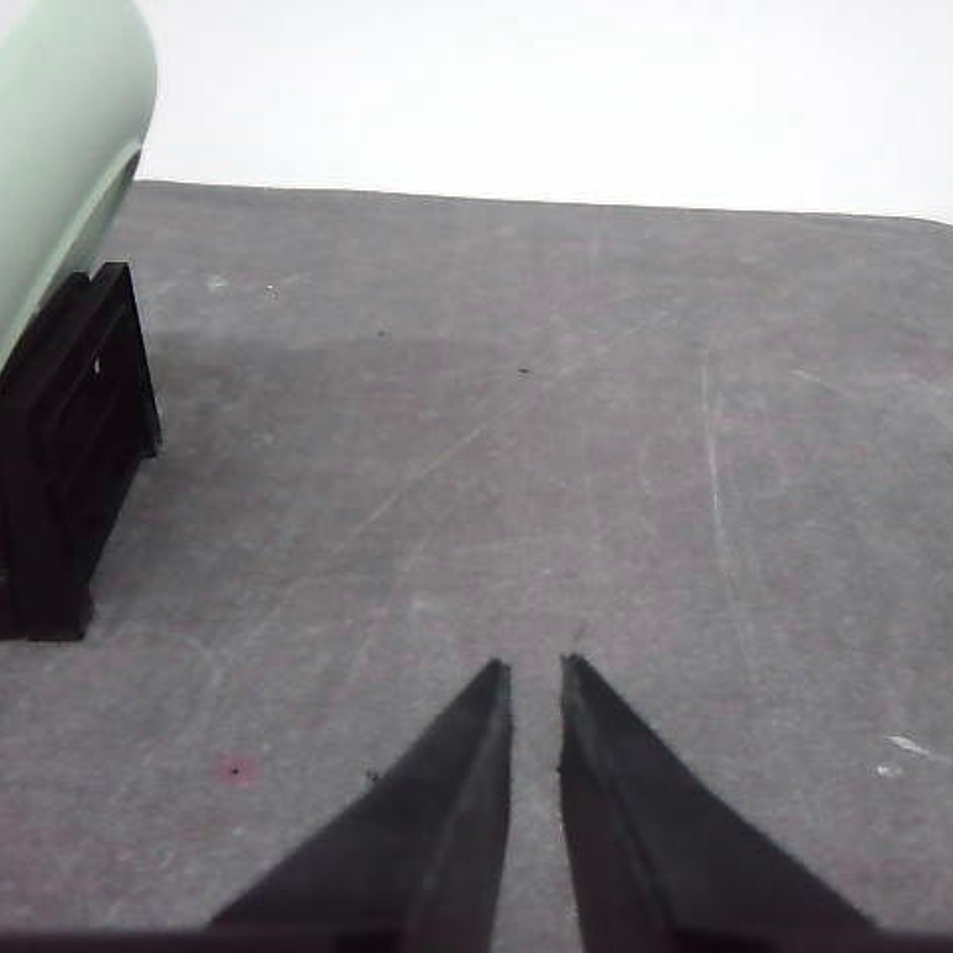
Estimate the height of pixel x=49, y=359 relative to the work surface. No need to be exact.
8 centimeters

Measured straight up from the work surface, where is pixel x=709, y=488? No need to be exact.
0 centimeters

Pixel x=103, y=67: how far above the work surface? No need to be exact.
16 centimeters

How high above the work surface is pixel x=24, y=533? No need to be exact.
4 centimeters

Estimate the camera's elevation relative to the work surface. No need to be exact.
21 centimeters

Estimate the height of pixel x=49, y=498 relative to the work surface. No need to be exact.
5 centimeters

